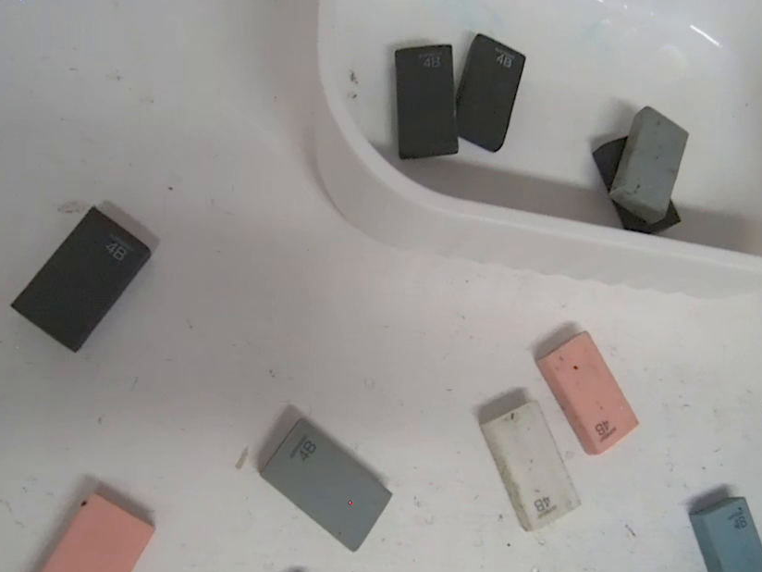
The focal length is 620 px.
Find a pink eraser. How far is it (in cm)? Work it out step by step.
Position in the image: (579, 379)
Opposite edges: (560, 345), (616, 442)
Apparent size = √((616 - 560)² + (442 - 345)²) = 112 px
True size ≈ 4.5 cm
Depth = focal length × true size / apparent size = 620 × 4.5 / 112 = 24.9 cm
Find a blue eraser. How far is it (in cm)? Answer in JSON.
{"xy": [733, 552], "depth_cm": 26.9}
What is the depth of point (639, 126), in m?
0.284
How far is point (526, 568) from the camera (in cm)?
25.3
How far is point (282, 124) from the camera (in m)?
0.261
